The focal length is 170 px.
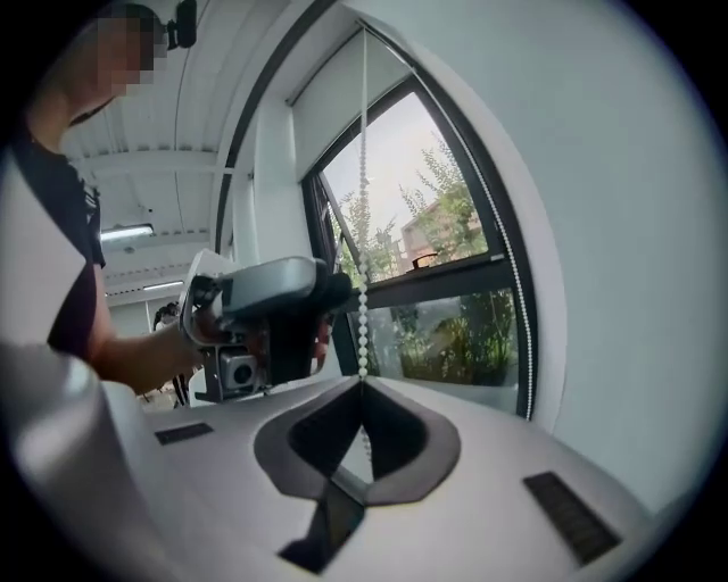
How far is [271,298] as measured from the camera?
0.09m

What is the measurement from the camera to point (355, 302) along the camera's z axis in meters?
0.72

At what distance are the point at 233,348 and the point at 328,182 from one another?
1.01 meters

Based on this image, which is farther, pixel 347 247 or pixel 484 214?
pixel 347 247

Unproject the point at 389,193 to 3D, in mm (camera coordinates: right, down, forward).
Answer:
(105, -444, 699)

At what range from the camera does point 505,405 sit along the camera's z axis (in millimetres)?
501

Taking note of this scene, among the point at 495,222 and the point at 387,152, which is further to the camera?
the point at 387,152

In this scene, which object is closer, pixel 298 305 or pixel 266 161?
pixel 298 305

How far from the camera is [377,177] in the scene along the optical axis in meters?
0.70

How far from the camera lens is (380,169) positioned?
2.223 feet

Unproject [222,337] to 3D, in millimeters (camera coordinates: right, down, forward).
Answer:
(-125, 38, 121)

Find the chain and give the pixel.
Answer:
(364,229)

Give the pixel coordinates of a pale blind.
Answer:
(340,91)

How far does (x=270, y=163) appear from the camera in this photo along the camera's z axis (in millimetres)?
676

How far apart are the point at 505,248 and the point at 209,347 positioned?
1.743 feet

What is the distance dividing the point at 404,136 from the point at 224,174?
199.4cm

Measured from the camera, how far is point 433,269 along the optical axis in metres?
0.47

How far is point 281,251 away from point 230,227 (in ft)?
8.02

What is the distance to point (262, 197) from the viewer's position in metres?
0.64
